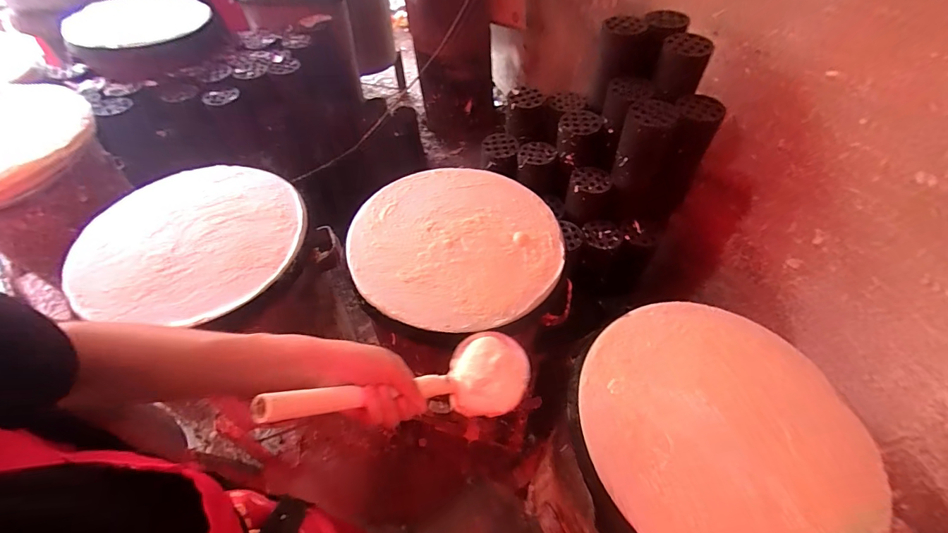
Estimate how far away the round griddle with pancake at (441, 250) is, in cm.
71.4
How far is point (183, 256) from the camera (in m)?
0.704
